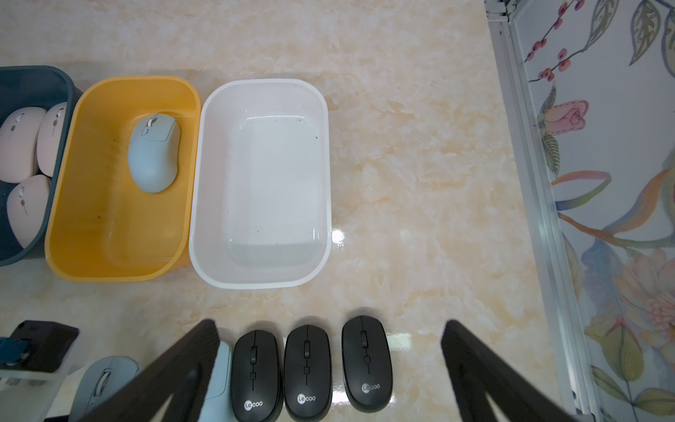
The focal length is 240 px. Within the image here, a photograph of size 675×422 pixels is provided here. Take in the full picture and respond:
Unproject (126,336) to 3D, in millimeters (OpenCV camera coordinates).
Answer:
(-266, 163, 308)

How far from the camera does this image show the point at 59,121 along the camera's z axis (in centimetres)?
34.0

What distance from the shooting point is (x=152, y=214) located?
34.0cm

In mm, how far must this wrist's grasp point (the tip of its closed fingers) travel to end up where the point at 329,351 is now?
225

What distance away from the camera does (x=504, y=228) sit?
33.8 cm

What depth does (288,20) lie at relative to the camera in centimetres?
41.2

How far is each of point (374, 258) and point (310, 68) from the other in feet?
0.994

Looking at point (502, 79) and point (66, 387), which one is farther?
point (502, 79)

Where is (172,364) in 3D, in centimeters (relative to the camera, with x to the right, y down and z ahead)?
(-4.8, 4.6, 7.2)

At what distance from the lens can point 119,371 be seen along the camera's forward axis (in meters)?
0.257

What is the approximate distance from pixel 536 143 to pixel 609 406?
36.8 centimetres

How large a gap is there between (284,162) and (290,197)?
51 millimetres

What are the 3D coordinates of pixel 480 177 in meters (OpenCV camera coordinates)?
(0.227, -0.036, 0.354)

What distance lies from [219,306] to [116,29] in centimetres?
47.5

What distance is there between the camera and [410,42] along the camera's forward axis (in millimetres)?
403

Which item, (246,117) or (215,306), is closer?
(215,306)

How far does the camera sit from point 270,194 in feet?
1.132

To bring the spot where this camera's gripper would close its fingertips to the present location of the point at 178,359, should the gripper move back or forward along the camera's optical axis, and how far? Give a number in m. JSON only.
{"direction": "back", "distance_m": 0.021}

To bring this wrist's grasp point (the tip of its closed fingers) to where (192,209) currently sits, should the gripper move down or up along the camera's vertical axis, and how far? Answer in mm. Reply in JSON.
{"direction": "up", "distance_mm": 44}

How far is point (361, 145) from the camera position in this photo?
364mm

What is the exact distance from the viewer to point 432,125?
1.218 feet

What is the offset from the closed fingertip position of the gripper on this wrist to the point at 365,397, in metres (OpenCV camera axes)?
(0.040, 0.155, 0.172)

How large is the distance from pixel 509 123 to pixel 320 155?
1.039ft

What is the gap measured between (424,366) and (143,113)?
52.7cm

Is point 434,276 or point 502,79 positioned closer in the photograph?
point 434,276
